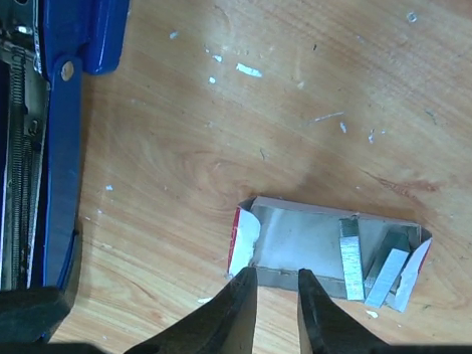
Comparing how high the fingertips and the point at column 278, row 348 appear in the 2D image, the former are higher.
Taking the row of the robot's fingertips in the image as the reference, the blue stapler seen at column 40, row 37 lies above it.
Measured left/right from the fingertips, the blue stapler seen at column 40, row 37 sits 63 millimetres to the left.
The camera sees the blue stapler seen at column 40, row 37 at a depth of 106 millimetres.
